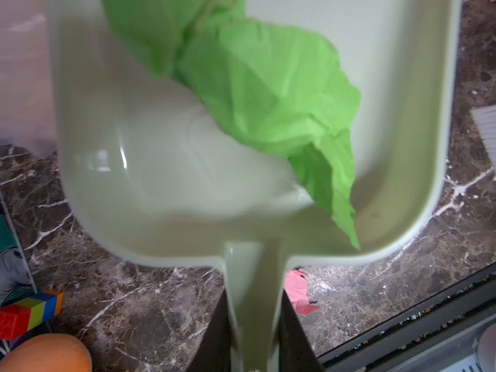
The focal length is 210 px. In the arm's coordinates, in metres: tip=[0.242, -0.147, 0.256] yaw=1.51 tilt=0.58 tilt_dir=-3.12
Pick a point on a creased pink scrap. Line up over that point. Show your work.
Creased pink scrap: pixel (296, 284)
Where the gripper would land: (260, 231)
Gap right in the picture ≈ 0.056 m
Gap up in the picture ≈ -0.077 m
Picture right, in the arm's axes = (cos(yaw), sin(yaw)) = (cos(1.51), sin(1.51)) = (0.061, 0.998)
Picture up, in the arm's axes = (-sin(yaw), cos(yaw)) = (-0.998, 0.061)
Move = gap right × picture right + gap up × picture up = 0.056 × (0.061, 0.998) + (-0.077) × (-0.998, 0.061) = (0.080, 0.051) m
Goal = tip + move = (0.242, -0.147) + (0.080, 0.051) = (0.322, -0.096) m
Distance to move = √(0.080² + 0.051²) = 0.095 m
Lined up already (within 0.02 m)? 0.095 ≥ 0.02, so no
